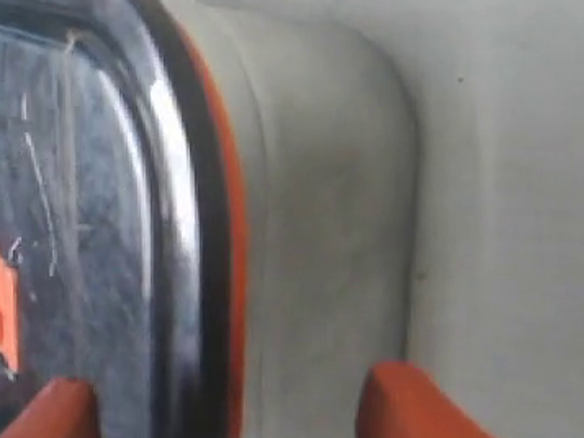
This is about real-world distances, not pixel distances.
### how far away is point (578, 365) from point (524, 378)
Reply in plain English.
The vector from point (524, 378) to point (578, 365) has a length of 1.4cm.

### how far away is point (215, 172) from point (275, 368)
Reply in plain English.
Point (275, 368) and point (215, 172) are 4.8cm apart.

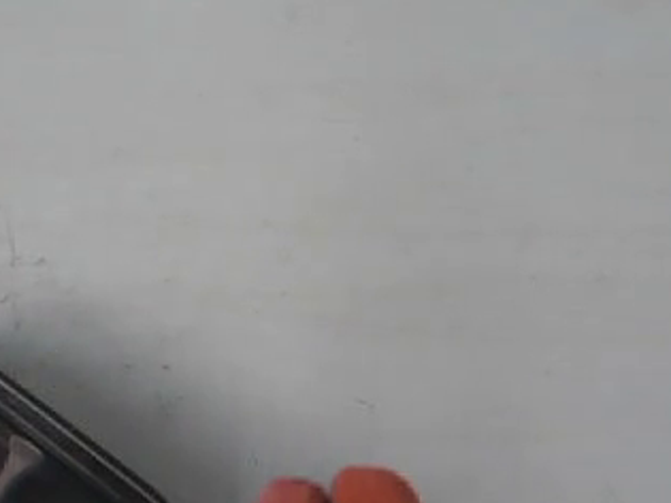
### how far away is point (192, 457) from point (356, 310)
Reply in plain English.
The vector from point (356, 310) to point (192, 457) has a length of 8.0cm.

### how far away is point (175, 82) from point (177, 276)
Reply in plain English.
Point (177, 276) and point (175, 82) are 9.2cm apart.

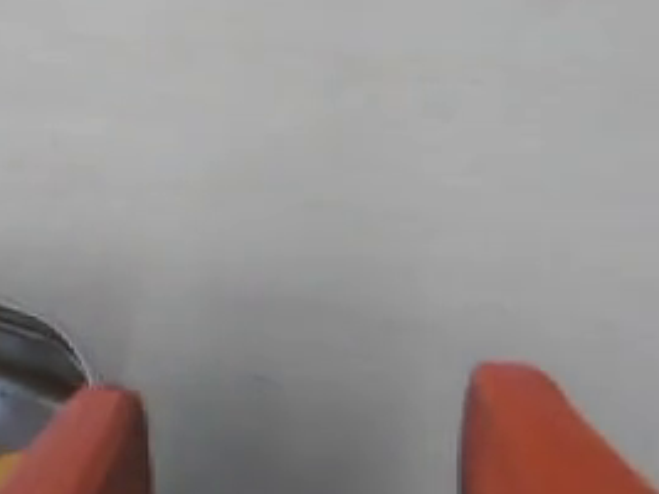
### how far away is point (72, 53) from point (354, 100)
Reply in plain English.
The vector from point (354, 100) to point (72, 53) has a length of 11.9cm.

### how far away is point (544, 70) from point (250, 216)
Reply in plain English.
Point (250, 216) and point (544, 70) are 12.6cm apart.

